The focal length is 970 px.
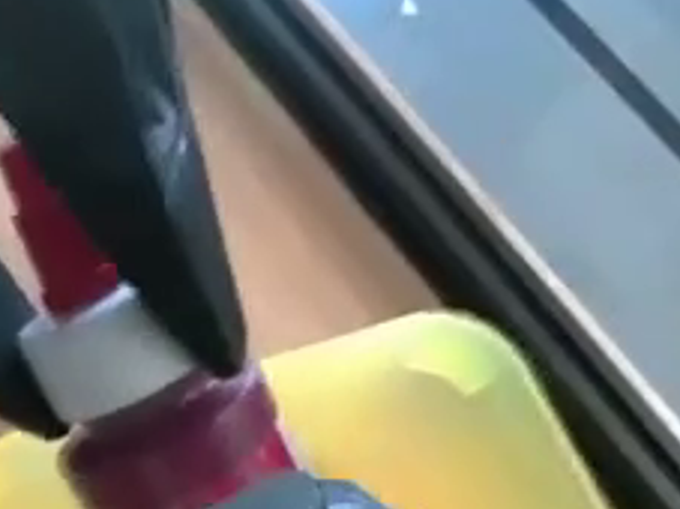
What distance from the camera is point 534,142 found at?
5.451 ft

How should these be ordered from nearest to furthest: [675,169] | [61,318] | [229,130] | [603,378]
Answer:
[61,318] → [603,378] → [229,130] → [675,169]

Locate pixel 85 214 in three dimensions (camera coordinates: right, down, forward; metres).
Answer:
(-0.032, -0.005, 0.121)

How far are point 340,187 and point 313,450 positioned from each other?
0.12m

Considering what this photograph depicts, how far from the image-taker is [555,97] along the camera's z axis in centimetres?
174.2

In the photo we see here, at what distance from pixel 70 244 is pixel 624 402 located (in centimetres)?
19.8

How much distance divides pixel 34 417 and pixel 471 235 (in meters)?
0.19

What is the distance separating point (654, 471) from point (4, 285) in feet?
0.65

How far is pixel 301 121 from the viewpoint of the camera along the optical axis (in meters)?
0.33

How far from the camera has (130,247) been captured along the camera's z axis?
0.12 meters

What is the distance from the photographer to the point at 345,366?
222 millimetres

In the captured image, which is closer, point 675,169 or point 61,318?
point 61,318

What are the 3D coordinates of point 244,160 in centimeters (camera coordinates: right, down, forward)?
(-3.2, -3.0, 31.5)

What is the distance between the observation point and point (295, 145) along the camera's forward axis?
326 millimetres

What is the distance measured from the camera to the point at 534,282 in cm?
30.2

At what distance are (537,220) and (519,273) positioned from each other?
1282 mm

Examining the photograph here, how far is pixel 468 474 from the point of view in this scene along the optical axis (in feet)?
0.73

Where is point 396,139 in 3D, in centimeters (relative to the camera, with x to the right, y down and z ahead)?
(1.7, -3.6, 31.8)

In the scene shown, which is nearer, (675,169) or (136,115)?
(136,115)

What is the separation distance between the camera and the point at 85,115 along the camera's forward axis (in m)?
0.11

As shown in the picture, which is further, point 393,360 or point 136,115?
point 393,360

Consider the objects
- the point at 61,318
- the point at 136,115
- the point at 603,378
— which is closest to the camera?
the point at 136,115

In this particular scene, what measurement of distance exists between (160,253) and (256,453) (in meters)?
0.04
